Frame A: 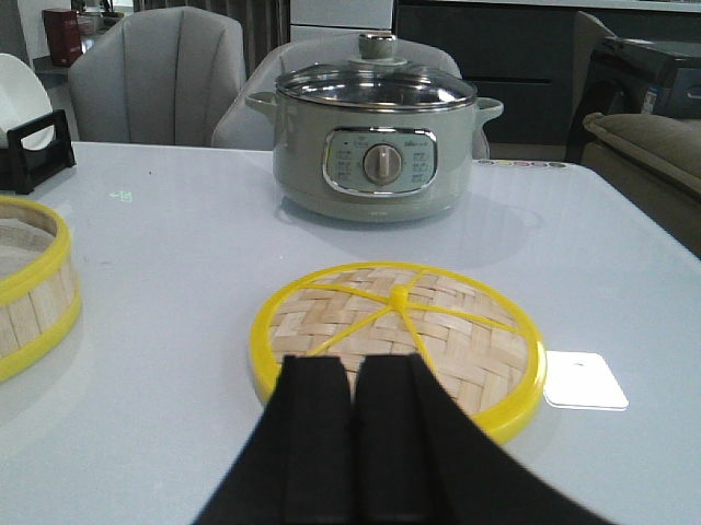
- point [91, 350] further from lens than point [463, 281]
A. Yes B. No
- B.
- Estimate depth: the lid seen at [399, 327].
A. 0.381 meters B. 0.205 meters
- A.
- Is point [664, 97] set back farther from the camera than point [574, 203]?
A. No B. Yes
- B.
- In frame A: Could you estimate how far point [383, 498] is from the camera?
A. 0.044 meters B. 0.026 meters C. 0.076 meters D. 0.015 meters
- C.
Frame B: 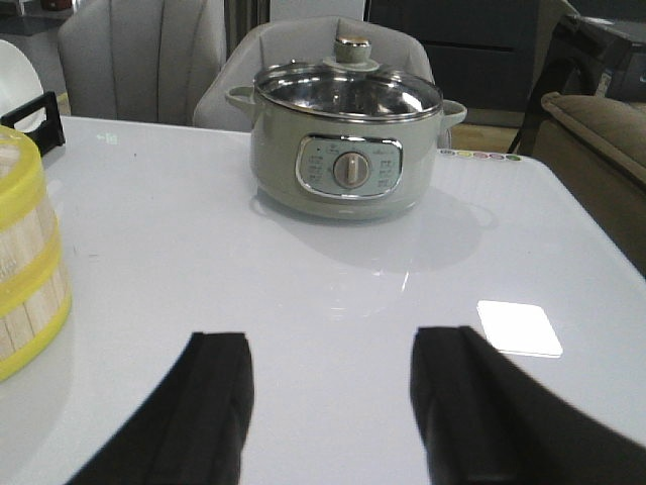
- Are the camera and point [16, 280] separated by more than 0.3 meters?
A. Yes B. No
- A.
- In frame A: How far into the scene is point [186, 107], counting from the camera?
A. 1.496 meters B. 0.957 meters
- A.
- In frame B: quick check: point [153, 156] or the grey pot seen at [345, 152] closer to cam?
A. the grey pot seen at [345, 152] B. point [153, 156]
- A.
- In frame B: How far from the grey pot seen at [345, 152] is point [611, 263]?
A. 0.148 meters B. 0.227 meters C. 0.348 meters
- C.
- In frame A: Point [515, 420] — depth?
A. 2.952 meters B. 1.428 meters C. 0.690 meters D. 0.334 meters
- D.
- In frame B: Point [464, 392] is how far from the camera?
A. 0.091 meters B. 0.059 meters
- A.
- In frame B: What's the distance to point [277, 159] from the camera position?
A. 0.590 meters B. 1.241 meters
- A.
